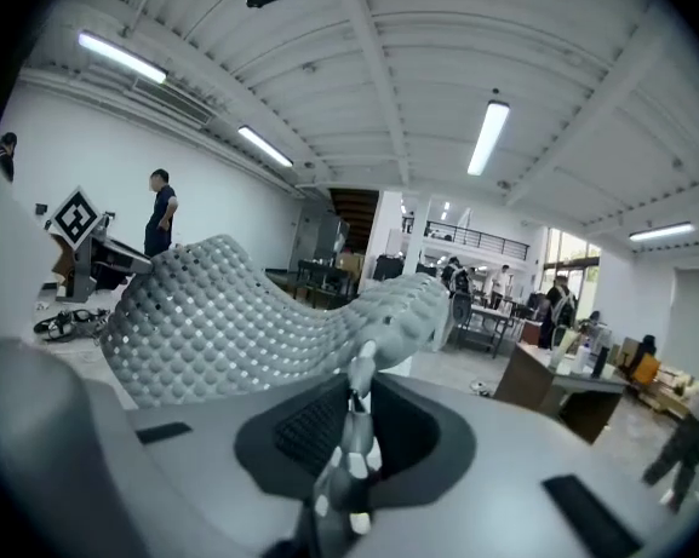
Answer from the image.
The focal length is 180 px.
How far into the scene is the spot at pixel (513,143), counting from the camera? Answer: I'd say 5.0 feet.
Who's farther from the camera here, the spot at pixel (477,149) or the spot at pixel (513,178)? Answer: the spot at pixel (513,178)
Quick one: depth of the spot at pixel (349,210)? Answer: 13.8 feet, roughly.
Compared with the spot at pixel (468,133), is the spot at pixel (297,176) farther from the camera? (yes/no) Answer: Yes.
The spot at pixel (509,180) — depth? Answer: It's about 7.2 feet away.
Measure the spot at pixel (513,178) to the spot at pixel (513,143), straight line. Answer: They're about 2.6 feet apart.
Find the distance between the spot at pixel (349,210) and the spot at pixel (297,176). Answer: 4.7 feet or so.
